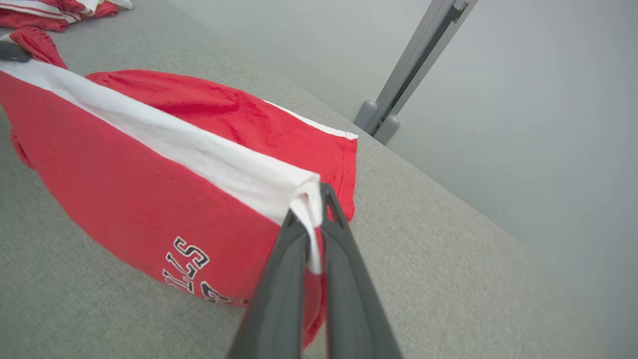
In terms of distance to the camera, between the point at <209, 327> and the point at <365, 64> the larger belongs to the point at <365, 64>.
In terms of distance to the camera, between the point at <423, 215> and the point at <419, 160> the larger belongs to the point at <419, 160>.
In terms of distance to the camera, between the point at <527, 293> and the point at <440, 331> the larger belongs to the point at <527, 293>.
Going straight from the point at <209, 327> to the point at <419, 160> covers 57 cm.
